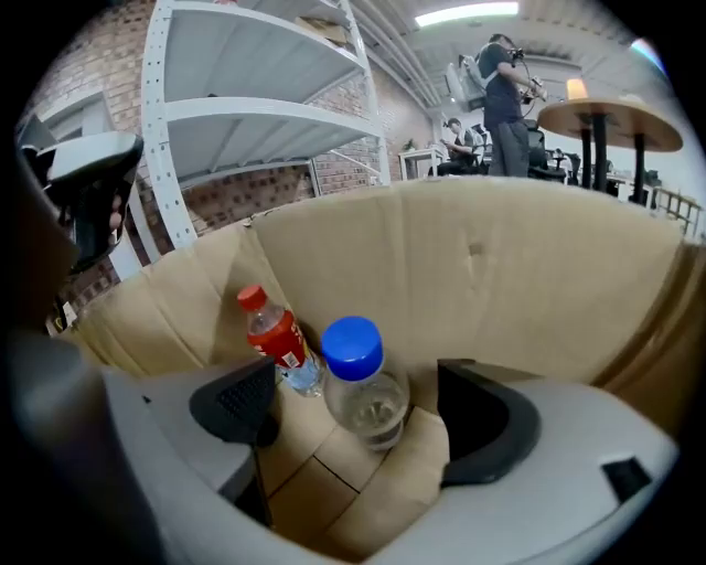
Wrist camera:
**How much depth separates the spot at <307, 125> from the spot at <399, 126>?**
My estimate is 5.7ft.

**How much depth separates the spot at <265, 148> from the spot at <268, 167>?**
My estimate is 0.8ft.

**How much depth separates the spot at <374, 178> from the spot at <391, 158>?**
My estimate is 1.1ft.

